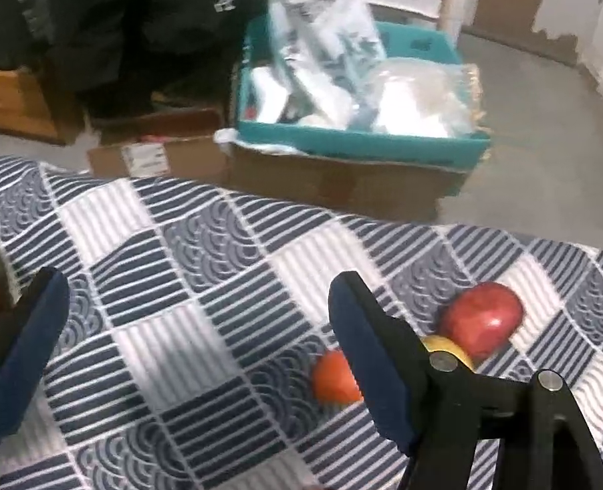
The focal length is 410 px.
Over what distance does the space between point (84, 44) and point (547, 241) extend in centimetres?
66.2

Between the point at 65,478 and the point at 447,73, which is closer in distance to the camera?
the point at 65,478

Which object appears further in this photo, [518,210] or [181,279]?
[518,210]

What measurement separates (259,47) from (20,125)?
2.115 ft

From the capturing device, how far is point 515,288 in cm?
37.8

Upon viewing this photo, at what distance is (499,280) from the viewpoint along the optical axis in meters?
0.380

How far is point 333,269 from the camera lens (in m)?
0.368

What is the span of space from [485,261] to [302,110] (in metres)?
0.328

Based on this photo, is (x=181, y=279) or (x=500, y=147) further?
(x=500, y=147)

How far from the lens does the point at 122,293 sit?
0.314 meters

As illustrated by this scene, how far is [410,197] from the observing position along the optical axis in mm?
602

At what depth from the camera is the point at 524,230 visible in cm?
93.5

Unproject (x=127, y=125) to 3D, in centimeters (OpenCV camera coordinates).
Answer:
(-35.3, -24.2, 76.4)

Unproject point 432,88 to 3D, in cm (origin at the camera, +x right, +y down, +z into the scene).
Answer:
(18.8, -20.0, 51.6)

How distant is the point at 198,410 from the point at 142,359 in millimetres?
59

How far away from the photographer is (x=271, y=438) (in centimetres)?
29.8

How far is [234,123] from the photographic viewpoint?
533 mm

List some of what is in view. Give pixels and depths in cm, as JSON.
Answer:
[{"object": "small orange", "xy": [333, 375], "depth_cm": 29.6}]
